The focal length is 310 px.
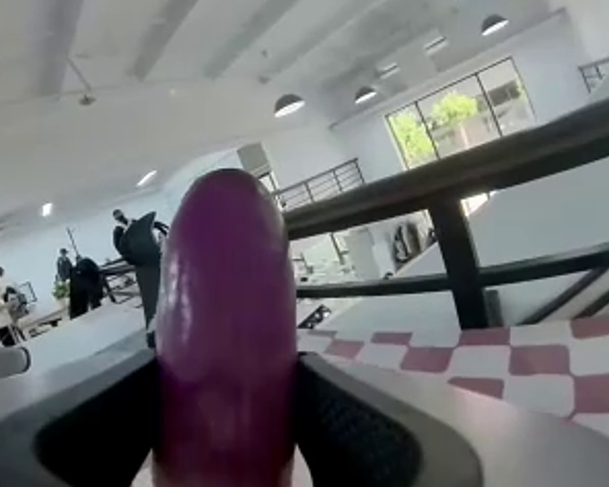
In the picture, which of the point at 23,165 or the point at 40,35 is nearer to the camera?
the point at 40,35

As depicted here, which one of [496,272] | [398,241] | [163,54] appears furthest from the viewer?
[398,241]

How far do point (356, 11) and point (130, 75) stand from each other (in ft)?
12.82

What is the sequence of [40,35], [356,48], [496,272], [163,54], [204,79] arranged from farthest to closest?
[356,48] → [204,79] → [163,54] → [40,35] → [496,272]

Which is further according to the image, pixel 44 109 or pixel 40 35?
pixel 44 109

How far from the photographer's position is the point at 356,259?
850.1 cm

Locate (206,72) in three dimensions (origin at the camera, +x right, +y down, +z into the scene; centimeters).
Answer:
(-166.6, -309.2, 492.8)

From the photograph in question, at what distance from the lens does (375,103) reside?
6.38 m

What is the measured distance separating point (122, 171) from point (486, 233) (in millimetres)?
4569

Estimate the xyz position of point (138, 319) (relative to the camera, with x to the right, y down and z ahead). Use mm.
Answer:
(-798, 397, 1389)

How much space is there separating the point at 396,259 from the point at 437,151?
315.4 centimetres

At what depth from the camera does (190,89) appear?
4794 mm

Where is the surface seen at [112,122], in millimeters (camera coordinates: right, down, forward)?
(-2912, -1866, 3967)

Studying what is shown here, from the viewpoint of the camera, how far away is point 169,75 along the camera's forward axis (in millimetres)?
4545

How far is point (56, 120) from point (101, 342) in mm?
4136

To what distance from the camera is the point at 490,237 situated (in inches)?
70.94

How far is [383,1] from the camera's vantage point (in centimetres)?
421.0

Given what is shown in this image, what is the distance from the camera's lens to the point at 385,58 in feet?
18.89

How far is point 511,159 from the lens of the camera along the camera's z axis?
47.9 centimetres

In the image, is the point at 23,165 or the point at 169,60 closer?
the point at 23,165

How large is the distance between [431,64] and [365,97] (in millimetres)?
1453

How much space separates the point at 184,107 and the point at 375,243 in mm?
5967

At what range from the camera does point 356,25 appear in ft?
16.37
